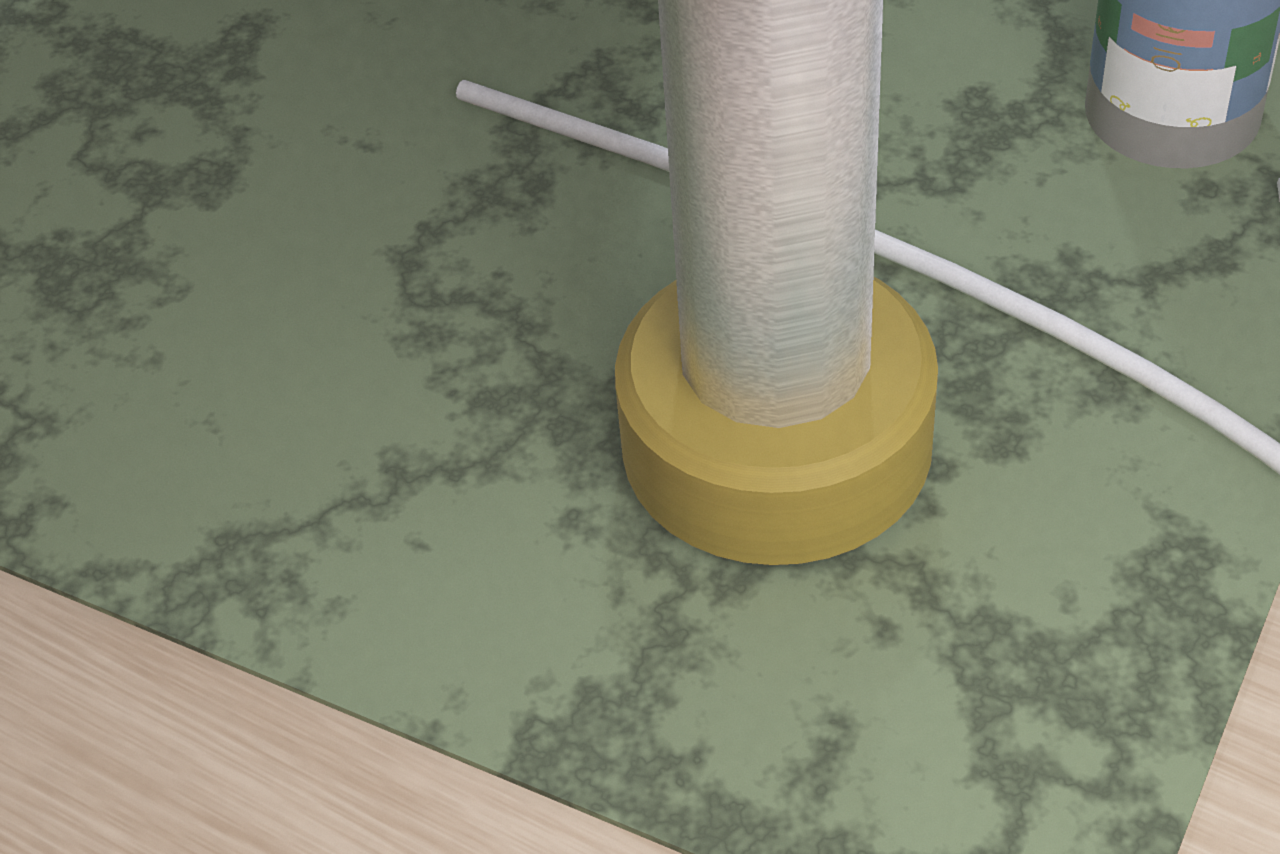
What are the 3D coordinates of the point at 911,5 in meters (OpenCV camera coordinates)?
(0.081, -0.126, 0.632)

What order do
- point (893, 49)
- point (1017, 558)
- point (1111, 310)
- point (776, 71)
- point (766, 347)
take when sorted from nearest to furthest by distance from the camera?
point (776, 71) → point (766, 347) → point (1017, 558) → point (1111, 310) → point (893, 49)

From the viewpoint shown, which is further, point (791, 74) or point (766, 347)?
point (766, 347)

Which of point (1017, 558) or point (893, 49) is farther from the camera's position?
point (893, 49)

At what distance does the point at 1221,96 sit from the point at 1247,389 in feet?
0.28

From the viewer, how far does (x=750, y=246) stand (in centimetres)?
43.9

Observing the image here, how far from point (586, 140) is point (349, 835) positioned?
8.76 inches

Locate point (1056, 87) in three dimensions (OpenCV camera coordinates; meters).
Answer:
(0.119, -0.097, 0.604)

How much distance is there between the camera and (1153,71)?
0.56 m

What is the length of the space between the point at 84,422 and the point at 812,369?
0.20 m

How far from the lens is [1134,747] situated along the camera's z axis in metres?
0.46

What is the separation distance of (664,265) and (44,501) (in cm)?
17.1

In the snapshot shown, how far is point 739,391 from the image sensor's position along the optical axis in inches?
18.70

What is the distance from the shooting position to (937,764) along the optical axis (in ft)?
1.52

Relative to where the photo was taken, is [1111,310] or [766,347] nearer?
[766,347]

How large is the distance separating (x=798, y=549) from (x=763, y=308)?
0.07m

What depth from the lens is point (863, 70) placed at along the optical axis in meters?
0.41

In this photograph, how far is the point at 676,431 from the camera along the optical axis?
483 millimetres

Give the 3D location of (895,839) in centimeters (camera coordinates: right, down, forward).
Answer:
(5.4, 8.8, 45.1)

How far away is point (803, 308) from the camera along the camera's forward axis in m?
0.45

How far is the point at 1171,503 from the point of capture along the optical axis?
50.5 cm

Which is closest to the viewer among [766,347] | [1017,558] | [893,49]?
[766,347]

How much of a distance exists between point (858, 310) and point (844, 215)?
0.109 ft
